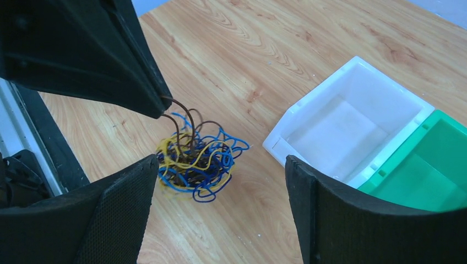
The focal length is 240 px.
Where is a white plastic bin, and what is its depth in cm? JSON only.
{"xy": [347, 125], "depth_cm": 37.3}
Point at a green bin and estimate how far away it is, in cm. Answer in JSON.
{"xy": [419, 181], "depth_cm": 32.9}
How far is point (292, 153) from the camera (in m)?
0.309
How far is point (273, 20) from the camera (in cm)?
49.4
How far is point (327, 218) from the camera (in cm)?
8.4
